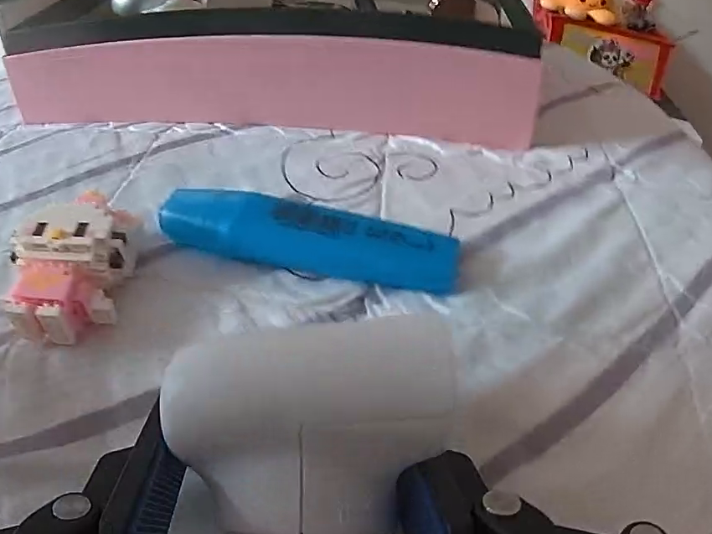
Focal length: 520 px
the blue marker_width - 2.3 centimetres.
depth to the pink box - 22.2 centimetres.
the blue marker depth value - 16.7 centimetres.
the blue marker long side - 10.3 centimetres.
